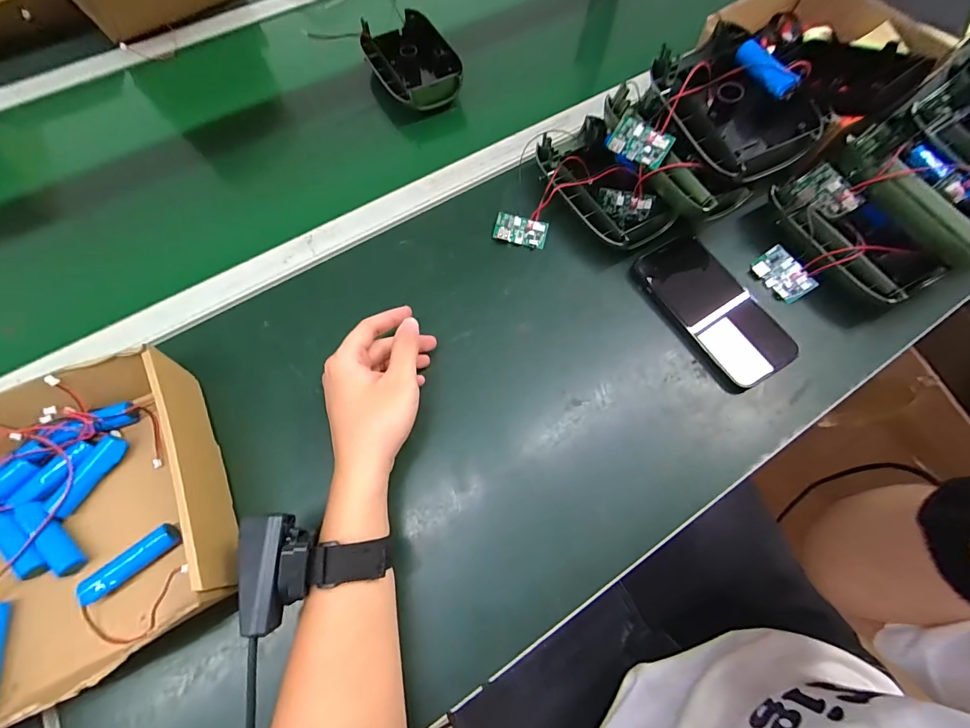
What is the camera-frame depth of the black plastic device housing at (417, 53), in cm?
53.0
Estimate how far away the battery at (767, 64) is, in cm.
37.2
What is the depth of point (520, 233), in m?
0.44
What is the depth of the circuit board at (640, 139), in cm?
38.5
